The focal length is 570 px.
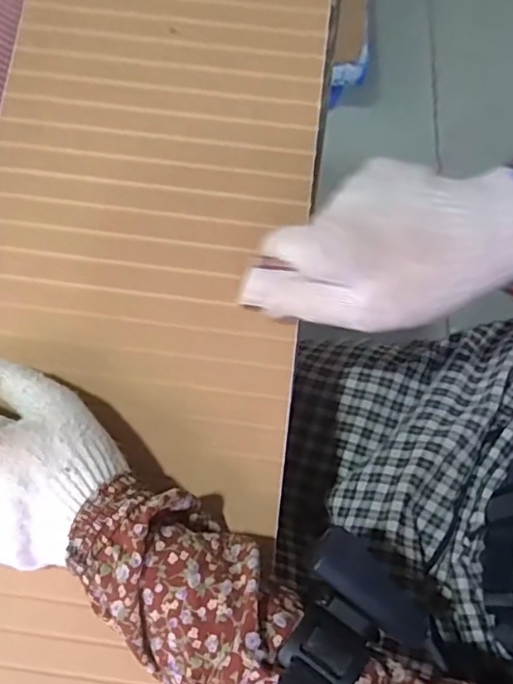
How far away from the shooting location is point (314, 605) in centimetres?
27.5

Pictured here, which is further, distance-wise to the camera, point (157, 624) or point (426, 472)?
point (426, 472)

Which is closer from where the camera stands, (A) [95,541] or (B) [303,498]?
(A) [95,541]

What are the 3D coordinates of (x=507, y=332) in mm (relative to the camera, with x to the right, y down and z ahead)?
(204, 3, 520)

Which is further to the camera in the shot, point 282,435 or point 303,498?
point 303,498

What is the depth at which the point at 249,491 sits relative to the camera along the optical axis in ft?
1.093

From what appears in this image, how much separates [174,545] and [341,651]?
9.4cm

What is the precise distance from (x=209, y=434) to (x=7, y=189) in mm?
217

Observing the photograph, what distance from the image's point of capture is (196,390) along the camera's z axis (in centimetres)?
35.7

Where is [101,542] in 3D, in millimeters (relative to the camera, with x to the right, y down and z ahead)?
(-77, 100, 257)

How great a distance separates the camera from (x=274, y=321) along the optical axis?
37.7cm

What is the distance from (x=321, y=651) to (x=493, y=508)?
21.1 cm

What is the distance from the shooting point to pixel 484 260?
12.90 inches

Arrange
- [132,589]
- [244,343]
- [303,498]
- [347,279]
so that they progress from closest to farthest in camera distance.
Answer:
[132,589] < [347,279] < [244,343] < [303,498]

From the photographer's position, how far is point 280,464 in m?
0.342

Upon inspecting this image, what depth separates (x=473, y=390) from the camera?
1.533ft

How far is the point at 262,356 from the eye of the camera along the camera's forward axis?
1.216ft

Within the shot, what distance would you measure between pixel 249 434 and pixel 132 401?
0.251 feet

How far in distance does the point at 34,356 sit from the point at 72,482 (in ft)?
0.378

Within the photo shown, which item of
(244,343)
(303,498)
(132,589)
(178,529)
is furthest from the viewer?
(303,498)

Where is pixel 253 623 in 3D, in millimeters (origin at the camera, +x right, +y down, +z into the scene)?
(-2, 131, 239)

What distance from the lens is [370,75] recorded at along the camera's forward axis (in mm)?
1344

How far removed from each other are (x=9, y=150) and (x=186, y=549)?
30.4 cm
